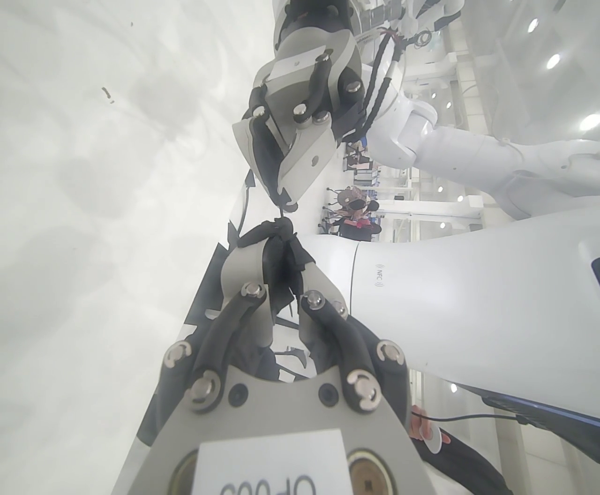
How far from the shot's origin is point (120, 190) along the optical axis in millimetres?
207

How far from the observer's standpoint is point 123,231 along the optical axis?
0.214 metres

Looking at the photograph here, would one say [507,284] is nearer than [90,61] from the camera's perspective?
No

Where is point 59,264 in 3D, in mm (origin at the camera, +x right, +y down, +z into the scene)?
(-189, 15, 172)

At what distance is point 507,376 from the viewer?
0.244 m

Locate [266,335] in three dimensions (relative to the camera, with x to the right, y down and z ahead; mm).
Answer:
(-11, 43, 99)

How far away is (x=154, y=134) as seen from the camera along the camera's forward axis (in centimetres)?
23.3

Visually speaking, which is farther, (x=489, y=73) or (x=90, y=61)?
(x=489, y=73)

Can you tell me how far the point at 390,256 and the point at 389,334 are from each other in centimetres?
12.1

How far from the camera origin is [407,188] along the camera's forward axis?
15.100ft

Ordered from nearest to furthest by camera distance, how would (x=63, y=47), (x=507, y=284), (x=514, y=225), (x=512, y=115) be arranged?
1. (x=63, y=47)
2. (x=507, y=284)
3. (x=514, y=225)
4. (x=512, y=115)

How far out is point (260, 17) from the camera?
39.8 cm

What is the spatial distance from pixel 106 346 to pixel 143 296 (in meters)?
0.055

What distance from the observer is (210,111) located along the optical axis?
0.995ft

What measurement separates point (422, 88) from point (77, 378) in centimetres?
674.1

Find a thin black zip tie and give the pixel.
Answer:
(281, 214)

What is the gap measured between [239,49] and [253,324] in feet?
1.482

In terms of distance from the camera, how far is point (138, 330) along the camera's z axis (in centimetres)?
24.1
